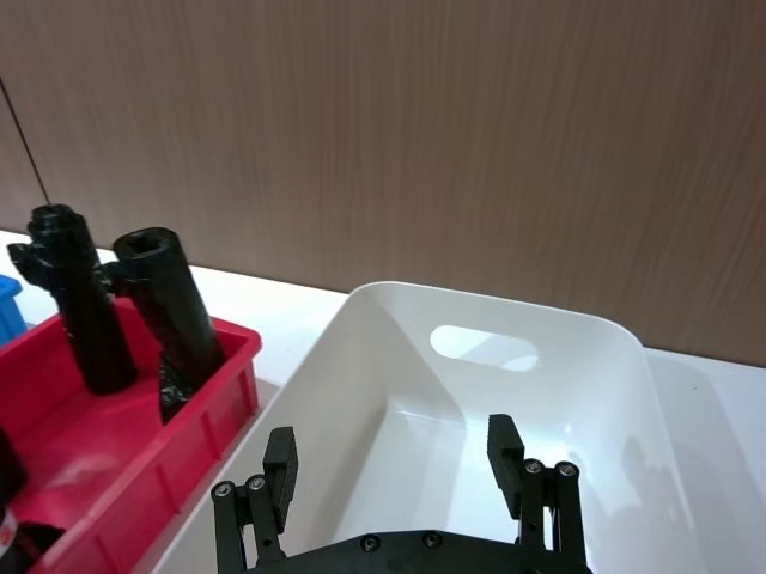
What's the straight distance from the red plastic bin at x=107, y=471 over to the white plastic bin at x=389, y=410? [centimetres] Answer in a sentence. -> The segment joining the red plastic bin at x=107, y=471 and the white plastic bin at x=389, y=410 has a length of 21.5 centimetres.
